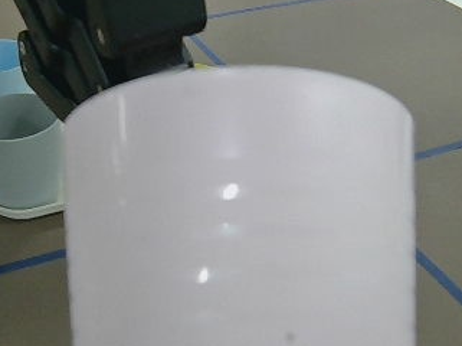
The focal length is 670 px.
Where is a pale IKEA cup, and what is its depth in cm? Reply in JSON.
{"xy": [242, 260], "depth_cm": 12.5}
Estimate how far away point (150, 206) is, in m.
0.130
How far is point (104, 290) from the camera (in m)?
0.136
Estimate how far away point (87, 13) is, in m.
0.197
